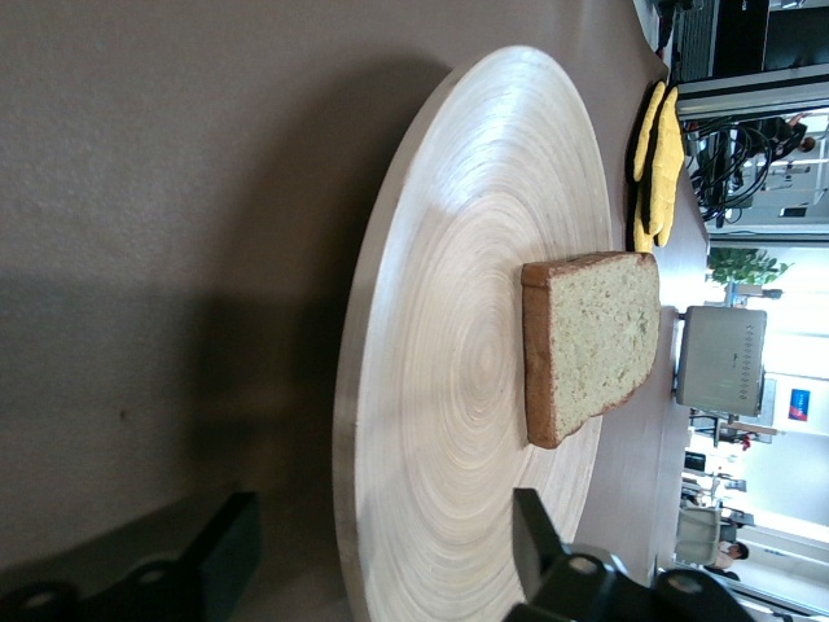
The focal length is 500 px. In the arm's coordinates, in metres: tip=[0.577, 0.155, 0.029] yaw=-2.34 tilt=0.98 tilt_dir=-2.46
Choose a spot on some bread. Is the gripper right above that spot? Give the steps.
Bread: pixel (591, 345)
Where the gripper would land: (367, 499)
Error right in the picture ≈ 0.201 m
Error up in the picture ≈ 0.012 m
Picture right, in the arm's axes = (cos(yaw), sin(yaw)) = (cos(-2.34), sin(-2.34)) = (-0.696, -0.718)
Picture up, in the arm's axes = (-sin(yaw), cos(yaw)) = (0.718, -0.696)
Move = error right × picture right + error up × picture up = 0.201 × (-0.696, -0.718) + 0.012 × (0.718, -0.696) = (-0.131, -0.153) m
Target = tip + move = (0.577, 0.155) + (-0.131, -0.153) = (0.446, 0.002) m
Distance to move = √((-0.131)² + (-0.153)²) = 0.201 m
Lined up (within 0.02 m)? 0.201 ≥ 0.02, so no
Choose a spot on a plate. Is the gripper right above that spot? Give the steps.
Plate: pixel (428, 389)
Where the gripper would land: (367, 499)
Error right in the picture ≈ 0.054 m
Error up in the picture ≈ 0.020 m
Picture right, in the arm's axes = (cos(yaw), sin(yaw)) = (cos(-2.34), sin(-2.34)) = (-0.696, -0.718)
Picture up, in the arm's axes = (-sin(yaw), cos(yaw)) = (0.718, -0.696)
Move = error right × picture right + error up × picture up = 0.054 × (-0.696, -0.718) + 0.020 × (0.718, -0.696) = (-0.023, -0.053) m
Target = tip + move = (0.577, 0.155) + (-0.023, -0.053) = (0.554, 0.102) m
Distance to move = √((-0.023)² + (-0.053)²) = 0.058 m
Lined up (within 0.02 m)? 0.058 ≥ 0.02, so no
